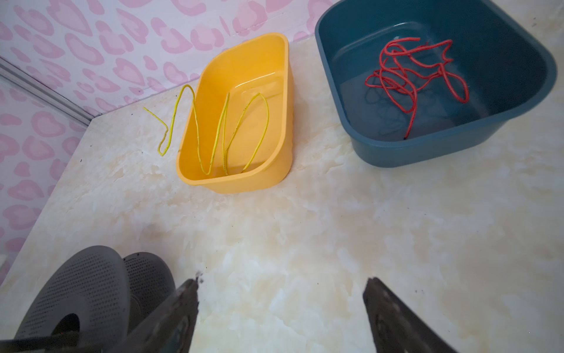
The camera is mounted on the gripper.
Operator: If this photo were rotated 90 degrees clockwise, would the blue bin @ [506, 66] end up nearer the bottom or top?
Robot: bottom
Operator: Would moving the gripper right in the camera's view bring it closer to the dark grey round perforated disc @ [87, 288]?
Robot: no
